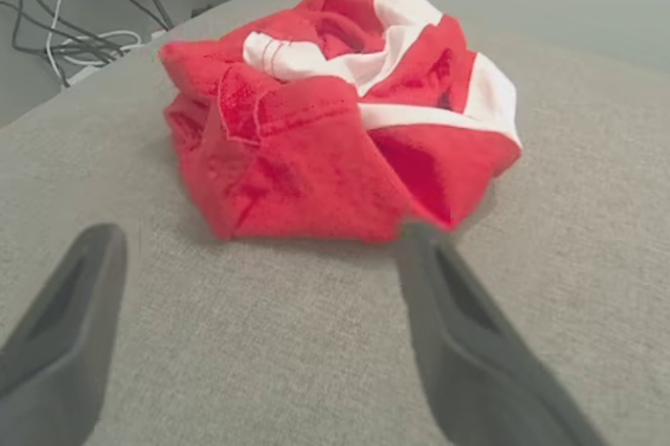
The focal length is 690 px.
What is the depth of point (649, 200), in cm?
32.5
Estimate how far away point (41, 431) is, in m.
0.075
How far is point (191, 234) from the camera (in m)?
0.283
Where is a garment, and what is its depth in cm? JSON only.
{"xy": [342, 114], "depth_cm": 26.5}
